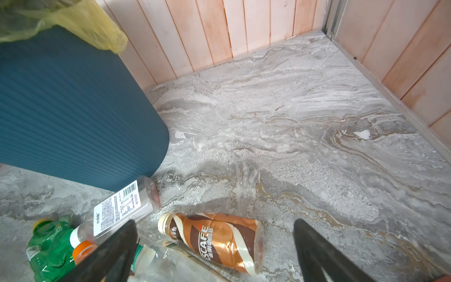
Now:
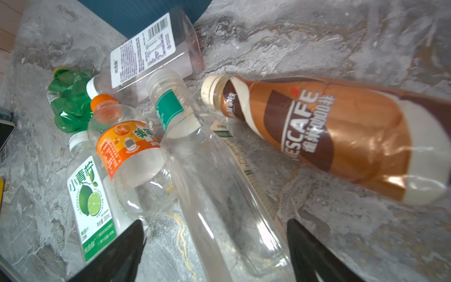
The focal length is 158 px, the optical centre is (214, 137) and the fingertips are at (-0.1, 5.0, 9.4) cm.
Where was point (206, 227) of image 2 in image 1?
out of view
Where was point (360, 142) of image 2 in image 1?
[224, 249]
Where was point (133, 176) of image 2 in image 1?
out of view
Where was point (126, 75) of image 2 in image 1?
[106, 224]
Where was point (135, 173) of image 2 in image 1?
out of view
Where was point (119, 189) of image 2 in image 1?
out of view
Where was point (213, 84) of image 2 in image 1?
[164, 220]
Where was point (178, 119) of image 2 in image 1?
[141, 254]
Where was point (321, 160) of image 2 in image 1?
[217, 260]
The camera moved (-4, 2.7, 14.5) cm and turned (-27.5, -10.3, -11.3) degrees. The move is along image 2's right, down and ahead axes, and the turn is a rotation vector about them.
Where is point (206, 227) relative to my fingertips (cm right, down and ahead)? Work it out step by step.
Same point in image 1: out of view, so can't triangulate
Depth ≈ 10.8 cm
Right of the camera ≈ -0.5 cm
Down from the camera ≈ 5.7 cm
From the fingertips = (right, down, depth) − fingertips = (-0.5, 5.7, 10.8) − (-0.1, 5.0, 9.4) = (-0.4, 0.7, 1.4) cm
Would the fingertips close on that exact spot? maybe
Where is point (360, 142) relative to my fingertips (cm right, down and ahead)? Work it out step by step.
Same point in image 1: (224, 249)
Lens distortion: small
Without the rotation = (224, 249) rotated by (27.5, 10.3, 11.3) degrees = (237, 162)
Shift in x = 237 − 360 = -123 px
Pixels from centre = 237 − 214 = 23 px
Depth = (focal length × move right − pixels from centre × move ahead) ÷ shift = (158 × (-4) − 23 × 14.5) ÷ (-123) = (-632 − 333.5) ÷ (-123) = -965.5 ÷ (-123) = 7.8 cm
Right of the camera = (x − centre x) × depth ÷ focal length = (360 − 214) × 7.8 ÷ 158 = 7.2 cm
Down from the camera = (y − centre y) × depth ÷ focal length = (142 − 137) × 7.8 ÷ 158 = 0.2 cm
From the fingertips = (right, down, depth) − fingertips = (7.2, 0.2, 7.8) − (-0.1, 5.0, 9.4) = (7.3, -4.8, -1.6) cm
Would the fingertips close on that exact spot? no
